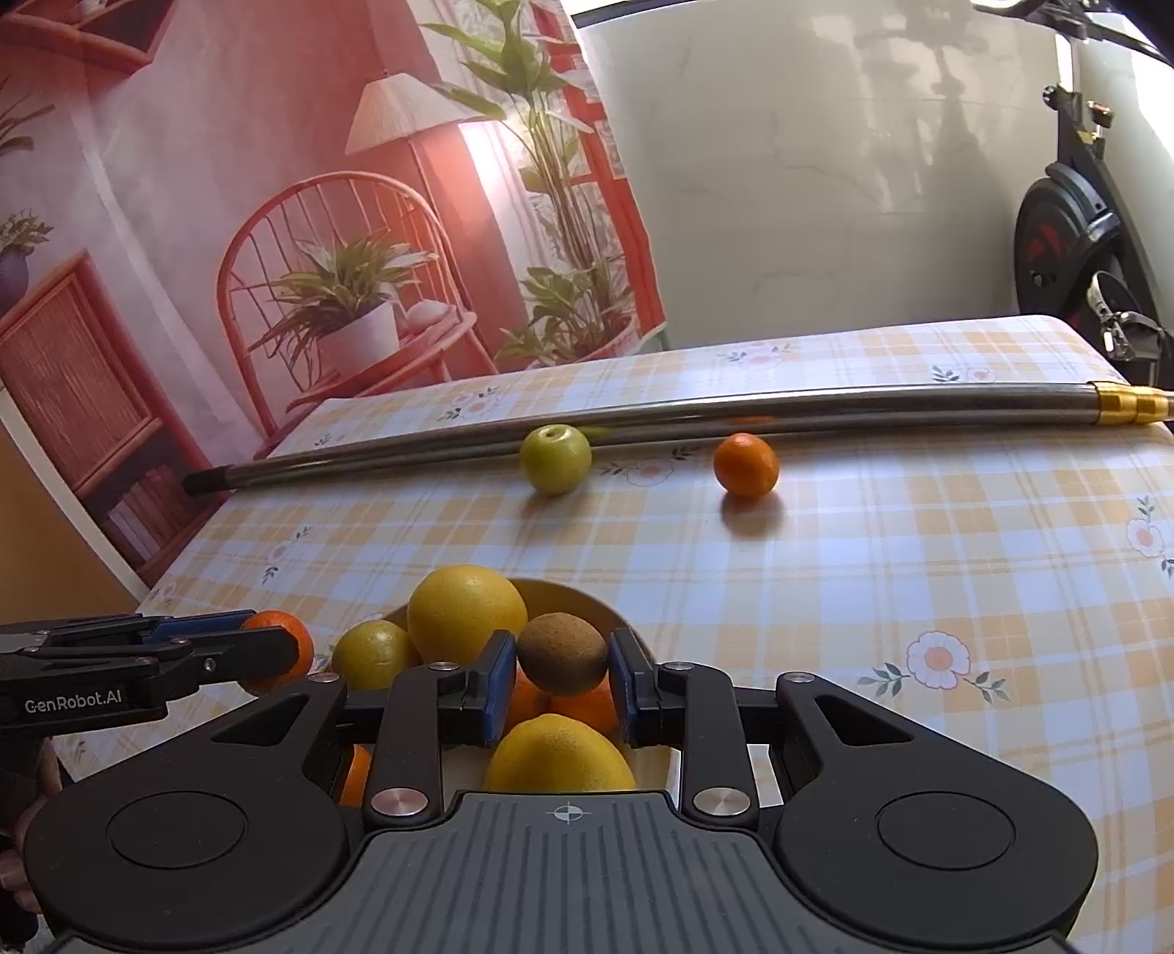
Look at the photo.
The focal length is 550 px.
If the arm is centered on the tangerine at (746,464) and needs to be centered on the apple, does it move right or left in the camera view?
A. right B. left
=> B
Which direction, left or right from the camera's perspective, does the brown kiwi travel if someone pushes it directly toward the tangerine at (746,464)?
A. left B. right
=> B
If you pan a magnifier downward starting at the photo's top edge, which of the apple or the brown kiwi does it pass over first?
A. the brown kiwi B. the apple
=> B
